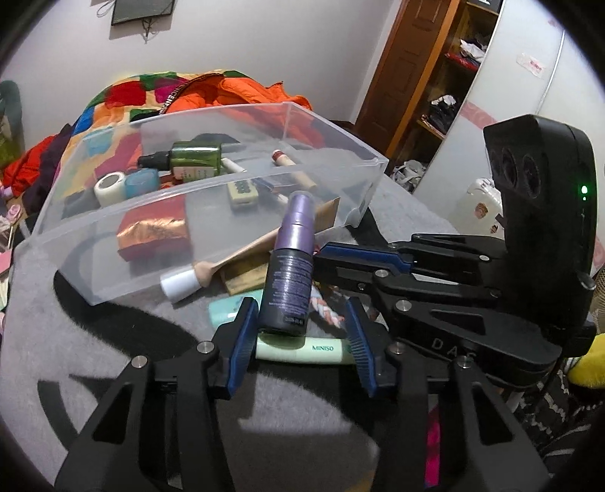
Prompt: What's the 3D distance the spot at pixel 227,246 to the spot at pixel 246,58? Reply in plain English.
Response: approx 180.0 cm

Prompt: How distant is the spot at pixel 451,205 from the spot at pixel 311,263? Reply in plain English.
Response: Around 133.6 cm, point to point.

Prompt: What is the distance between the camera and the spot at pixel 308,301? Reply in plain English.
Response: Looks like 12.0 cm.

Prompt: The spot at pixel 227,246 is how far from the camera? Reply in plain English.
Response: About 15.5 cm.

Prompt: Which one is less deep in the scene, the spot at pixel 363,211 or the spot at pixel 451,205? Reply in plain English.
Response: The spot at pixel 363,211 is closest.

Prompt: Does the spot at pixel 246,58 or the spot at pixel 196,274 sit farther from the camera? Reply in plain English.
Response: The spot at pixel 246,58, I'd say.

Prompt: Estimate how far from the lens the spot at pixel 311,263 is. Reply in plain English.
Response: About 12.9 cm.

